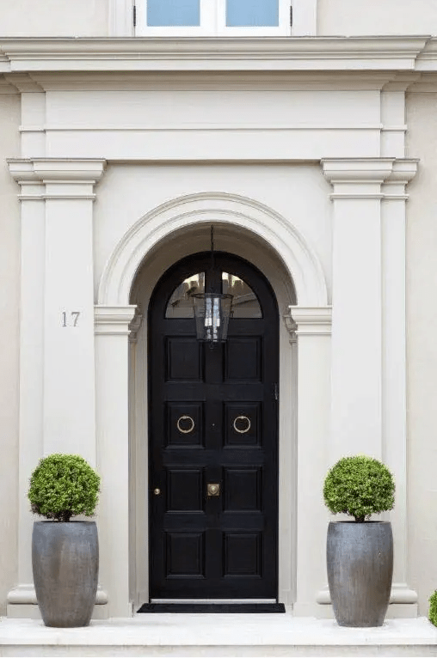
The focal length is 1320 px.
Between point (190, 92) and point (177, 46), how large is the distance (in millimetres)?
481

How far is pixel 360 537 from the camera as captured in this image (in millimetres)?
10617

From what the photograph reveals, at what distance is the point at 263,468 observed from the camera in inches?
492

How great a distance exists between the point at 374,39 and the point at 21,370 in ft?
13.5

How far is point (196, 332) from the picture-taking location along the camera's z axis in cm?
1226

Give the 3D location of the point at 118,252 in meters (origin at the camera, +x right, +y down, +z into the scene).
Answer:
(-0.87, -0.67, 11.47)

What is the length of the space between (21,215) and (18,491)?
2.40 meters

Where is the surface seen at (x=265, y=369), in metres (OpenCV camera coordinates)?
(0.44, 0.39, 12.52)

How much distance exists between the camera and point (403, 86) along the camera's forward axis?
11.4 metres

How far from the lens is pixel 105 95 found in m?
11.4

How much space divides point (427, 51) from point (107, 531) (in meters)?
4.93

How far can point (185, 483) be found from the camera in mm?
12508

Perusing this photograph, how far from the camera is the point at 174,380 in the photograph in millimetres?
12516

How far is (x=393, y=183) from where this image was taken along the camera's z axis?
450 inches

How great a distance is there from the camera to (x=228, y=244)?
41.2 ft

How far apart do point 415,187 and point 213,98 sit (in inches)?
75.6

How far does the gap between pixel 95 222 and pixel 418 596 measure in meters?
4.27

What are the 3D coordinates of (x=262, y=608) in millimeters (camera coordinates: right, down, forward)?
(407, 2575, 12125)
